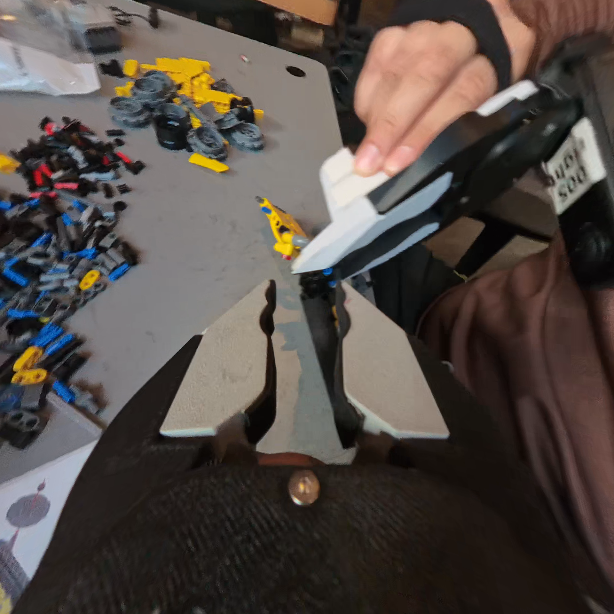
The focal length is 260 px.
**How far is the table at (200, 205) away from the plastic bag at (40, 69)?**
It comes to 21.4cm.

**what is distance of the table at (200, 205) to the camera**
25.5cm, roughly.

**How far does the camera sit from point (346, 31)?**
Close to 82.1cm.

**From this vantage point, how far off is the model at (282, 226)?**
Close to 20.0cm.

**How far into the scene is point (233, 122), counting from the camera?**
Around 31.3cm.

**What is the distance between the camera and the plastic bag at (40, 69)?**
About 26.0cm.

